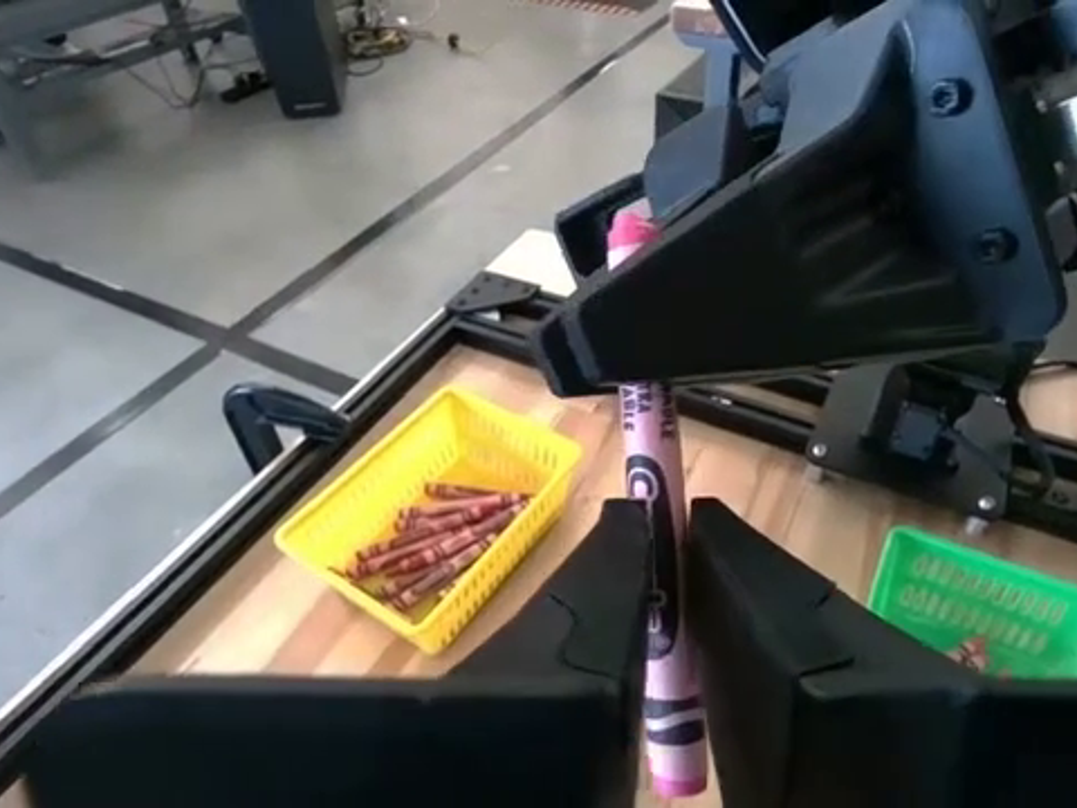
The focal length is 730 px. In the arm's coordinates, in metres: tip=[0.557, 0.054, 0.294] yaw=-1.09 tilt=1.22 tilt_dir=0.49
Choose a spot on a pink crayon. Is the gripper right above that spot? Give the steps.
Pink crayon: at (645, 450)
Spot straight below the gripper: (670, 537)
Error right in the image ≈ -0.004 m
Error up in the image ≈ 0.003 m
Image right, in the arm's axes = (cos(yaw), sin(yaw)) = (cos(-1.09), sin(-1.09)) = (0.462, -0.887)
Image up, in the arm's axes = (-sin(yaw), cos(yaw)) = (0.887, 0.462)
Move = error right × image right + error up × image up = -0.004 × (0.462, -0.887) + 0.003 × (0.887, 0.462) = (0.001, 0.005) m
New position = tip + move = (0.557, 0.054) + (0.001, 0.005) = (0.558, 0.059) m
Distance to move = √(0.001² + 0.005²) = 0.005 m
Lined up (within 0.02 m)? 0.005 < 0.02, so yes
